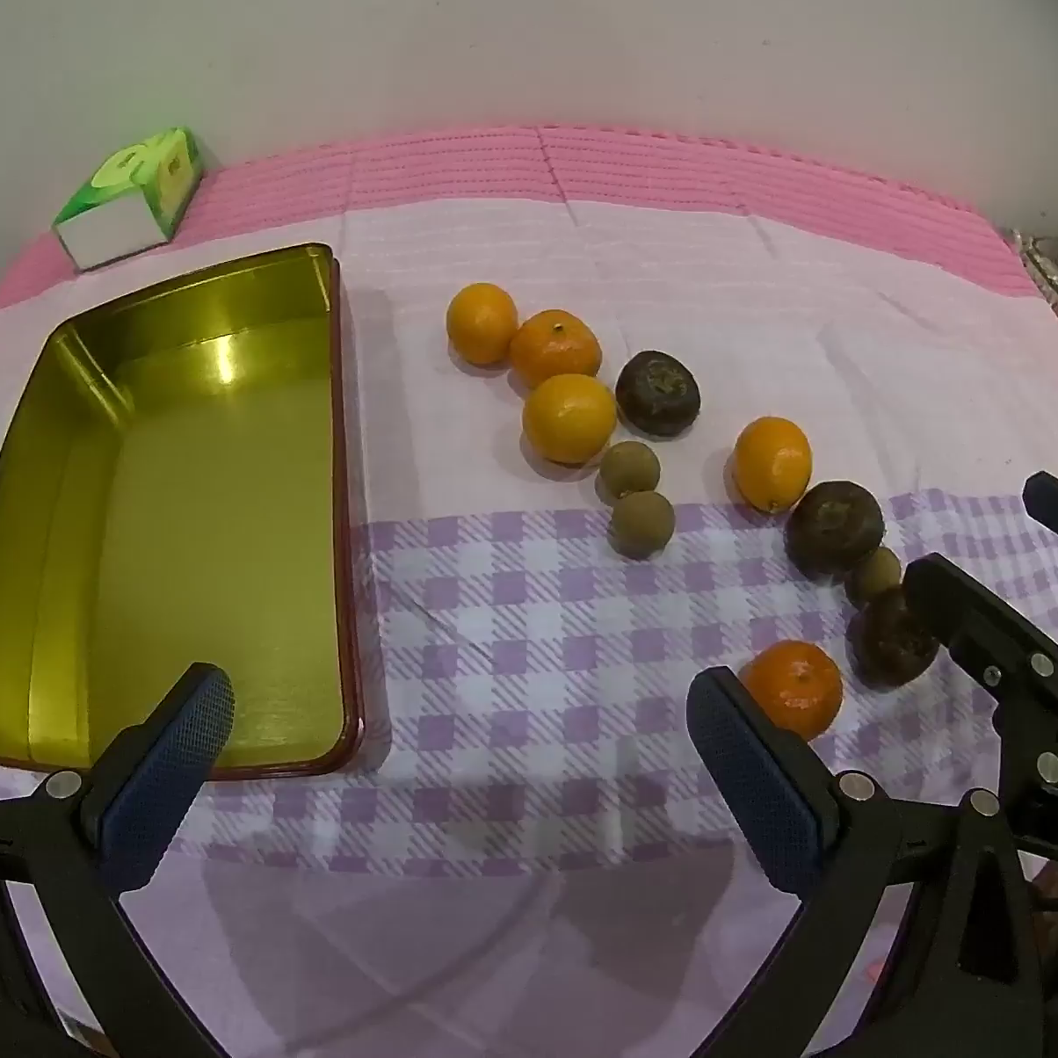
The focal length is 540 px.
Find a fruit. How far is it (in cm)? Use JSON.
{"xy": [570, 413], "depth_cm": 19.6}
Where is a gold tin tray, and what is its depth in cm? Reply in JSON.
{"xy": [165, 520], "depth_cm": 21.7}
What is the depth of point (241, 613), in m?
0.196
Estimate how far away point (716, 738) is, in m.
0.088
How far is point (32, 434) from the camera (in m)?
0.206
